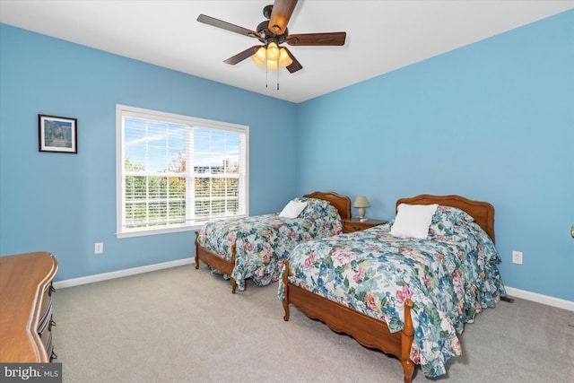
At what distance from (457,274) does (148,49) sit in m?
4.11

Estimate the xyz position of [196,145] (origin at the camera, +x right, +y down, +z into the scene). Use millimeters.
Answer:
(-1399, -710, 4293)

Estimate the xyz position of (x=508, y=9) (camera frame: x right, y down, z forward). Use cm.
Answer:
(210, -172, 262)

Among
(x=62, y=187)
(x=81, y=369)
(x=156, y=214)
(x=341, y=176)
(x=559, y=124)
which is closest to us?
(x=81, y=369)

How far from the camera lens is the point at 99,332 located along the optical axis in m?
2.31

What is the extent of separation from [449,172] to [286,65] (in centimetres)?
238

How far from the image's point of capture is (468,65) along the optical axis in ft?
10.7

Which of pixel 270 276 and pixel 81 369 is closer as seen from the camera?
pixel 81 369

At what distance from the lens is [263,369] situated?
73.4 inches

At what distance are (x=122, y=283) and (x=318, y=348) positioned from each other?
2.58 metres

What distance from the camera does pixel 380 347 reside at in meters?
1.82

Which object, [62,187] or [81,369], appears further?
[62,187]

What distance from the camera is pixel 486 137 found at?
3.14 metres

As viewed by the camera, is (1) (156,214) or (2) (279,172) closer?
(1) (156,214)

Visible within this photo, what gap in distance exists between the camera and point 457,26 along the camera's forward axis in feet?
9.43

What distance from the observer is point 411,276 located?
185 cm

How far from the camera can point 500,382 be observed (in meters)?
1.71

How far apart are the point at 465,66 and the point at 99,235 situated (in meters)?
4.91

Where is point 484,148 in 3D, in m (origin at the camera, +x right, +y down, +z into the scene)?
(2.26, -0.49, 3.16)

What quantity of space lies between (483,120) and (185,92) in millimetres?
3931

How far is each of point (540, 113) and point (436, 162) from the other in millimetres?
1082

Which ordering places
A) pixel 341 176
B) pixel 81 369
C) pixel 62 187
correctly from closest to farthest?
1. pixel 81 369
2. pixel 62 187
3. pixel 341 176

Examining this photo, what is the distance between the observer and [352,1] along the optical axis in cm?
248
